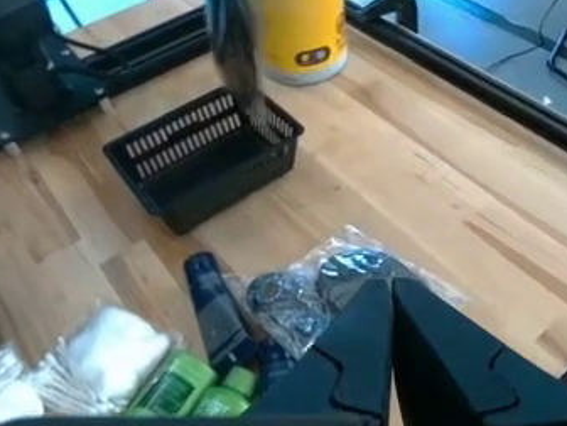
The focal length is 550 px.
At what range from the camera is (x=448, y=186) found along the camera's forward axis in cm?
50.2

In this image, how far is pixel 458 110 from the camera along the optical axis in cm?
57.1

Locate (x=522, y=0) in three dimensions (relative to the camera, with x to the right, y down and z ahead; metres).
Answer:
(1.064, -0.943, 2.305)

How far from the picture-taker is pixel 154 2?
80.6 cm

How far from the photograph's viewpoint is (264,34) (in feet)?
1.978

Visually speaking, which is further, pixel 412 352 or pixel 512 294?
pixel 512 294

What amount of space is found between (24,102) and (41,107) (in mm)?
17

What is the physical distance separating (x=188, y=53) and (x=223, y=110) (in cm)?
17.3

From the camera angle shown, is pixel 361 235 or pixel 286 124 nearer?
pixel 361 235

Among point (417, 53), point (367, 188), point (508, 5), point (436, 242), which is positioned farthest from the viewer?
point (508, 5)

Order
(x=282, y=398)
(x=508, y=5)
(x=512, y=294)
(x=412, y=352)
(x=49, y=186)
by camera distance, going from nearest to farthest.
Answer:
(x=282, y=398) → (x=412, y=352) → (x=512, y=294) → (x=49, y=186) → (x=508, y=5)

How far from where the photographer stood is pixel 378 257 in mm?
450

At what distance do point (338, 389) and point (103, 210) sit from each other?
20.37 inches

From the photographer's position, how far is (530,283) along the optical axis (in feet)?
1.382

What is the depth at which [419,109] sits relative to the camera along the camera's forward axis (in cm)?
58.0

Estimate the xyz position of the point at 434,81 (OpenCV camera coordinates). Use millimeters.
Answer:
(174, -150, 608)

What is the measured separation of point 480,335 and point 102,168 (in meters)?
0.560

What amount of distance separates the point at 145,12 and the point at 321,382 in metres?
0.805

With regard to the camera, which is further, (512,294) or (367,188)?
(367,188)

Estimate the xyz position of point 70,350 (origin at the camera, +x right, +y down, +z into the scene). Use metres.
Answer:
(-0.160, 0.104, 0.435)

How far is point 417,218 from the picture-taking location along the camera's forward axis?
48.2 centimetres

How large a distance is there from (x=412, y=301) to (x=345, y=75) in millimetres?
581

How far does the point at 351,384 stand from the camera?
6.4cm
